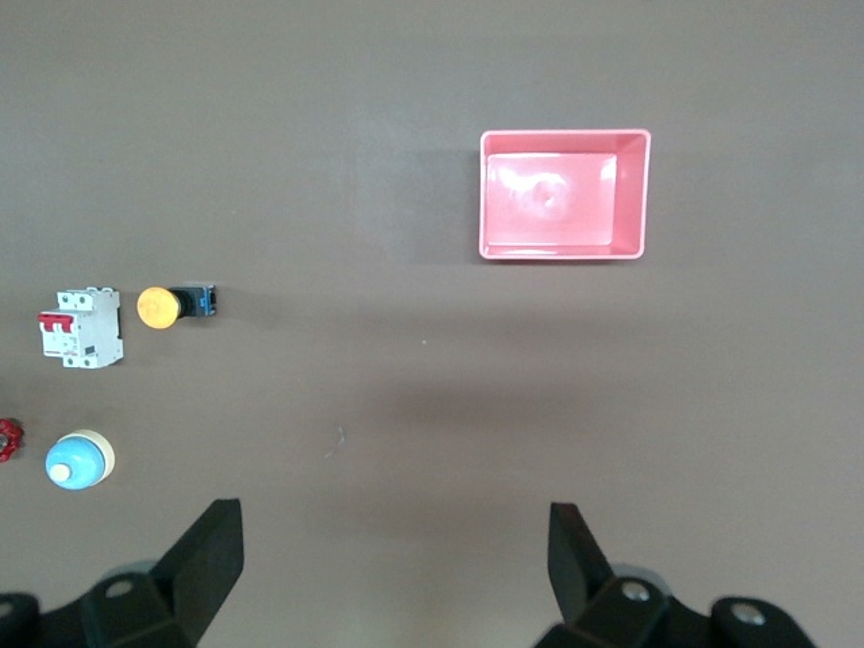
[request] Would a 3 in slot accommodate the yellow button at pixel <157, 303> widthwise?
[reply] yes
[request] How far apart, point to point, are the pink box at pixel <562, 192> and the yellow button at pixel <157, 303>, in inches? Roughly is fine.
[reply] 16 in
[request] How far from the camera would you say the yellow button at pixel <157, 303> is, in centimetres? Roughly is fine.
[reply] 48 cm
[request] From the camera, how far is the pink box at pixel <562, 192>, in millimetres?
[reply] 517 mm
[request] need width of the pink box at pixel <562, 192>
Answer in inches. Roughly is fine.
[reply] 6 in
